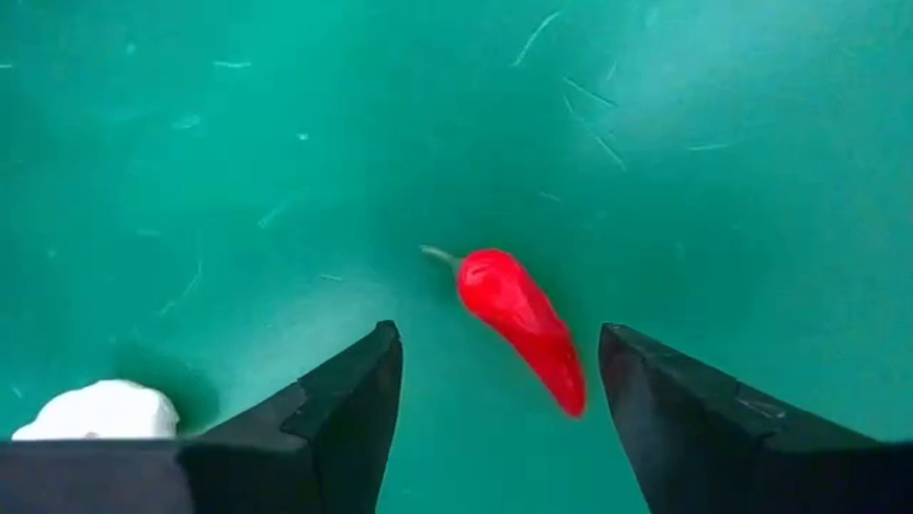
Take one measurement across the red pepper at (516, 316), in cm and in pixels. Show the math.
Real size: about 1.5 cm
Edge pixels: (499, 333), (543, 292)
Size in pixels = sqrt((543 - 499)^2 + (333 - 292)^2) = 60 px
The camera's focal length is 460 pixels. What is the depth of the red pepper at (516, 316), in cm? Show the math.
Distance from the camera = focal length * real size / size in pixels = 460 * 1.5 / 60 = 11.5 cm
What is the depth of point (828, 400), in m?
0.121
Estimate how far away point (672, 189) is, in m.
0.111
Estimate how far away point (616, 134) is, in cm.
10.9
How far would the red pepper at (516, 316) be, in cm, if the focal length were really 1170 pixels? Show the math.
Distance from the camera = focal length * real size / size in pixels = 1170 * 1.5 / 60 = 29.2 cm
